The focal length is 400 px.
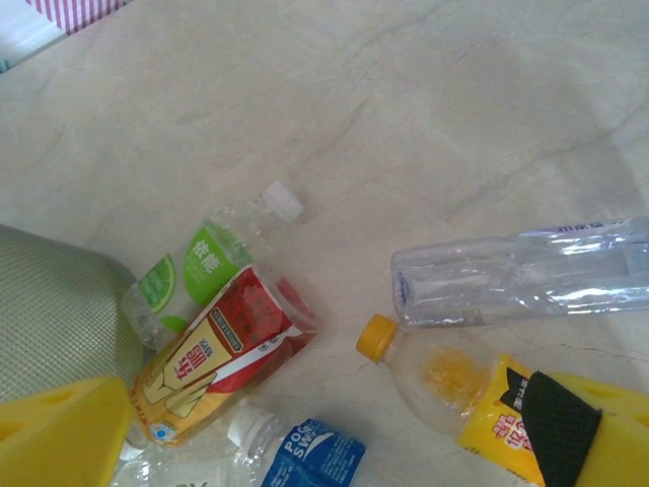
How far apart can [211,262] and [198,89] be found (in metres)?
0.209

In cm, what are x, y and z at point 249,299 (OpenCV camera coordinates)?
(-4.7, 3.7, 26.9)

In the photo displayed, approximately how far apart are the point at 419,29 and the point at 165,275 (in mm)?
296

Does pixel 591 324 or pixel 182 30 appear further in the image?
pixel 182 30

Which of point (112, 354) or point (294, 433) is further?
point (112, 354)

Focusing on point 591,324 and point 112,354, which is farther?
point 112,354

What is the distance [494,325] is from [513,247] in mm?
67

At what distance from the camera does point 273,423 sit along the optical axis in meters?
0.275

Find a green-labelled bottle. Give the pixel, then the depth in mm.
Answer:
[194, 268], 298 mm

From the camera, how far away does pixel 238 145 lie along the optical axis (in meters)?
0.376

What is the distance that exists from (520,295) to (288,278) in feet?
0.574

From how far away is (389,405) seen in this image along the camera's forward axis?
0.956 ft

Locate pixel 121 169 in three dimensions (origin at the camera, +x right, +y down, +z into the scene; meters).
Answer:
(-0.208, -0.078, 0.414)

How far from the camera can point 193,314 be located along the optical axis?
29.8 centimetres

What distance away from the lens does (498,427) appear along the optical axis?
215mm

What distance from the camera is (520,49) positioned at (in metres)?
0.315

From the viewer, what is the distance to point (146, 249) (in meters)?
0.383

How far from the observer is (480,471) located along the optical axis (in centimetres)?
26.6
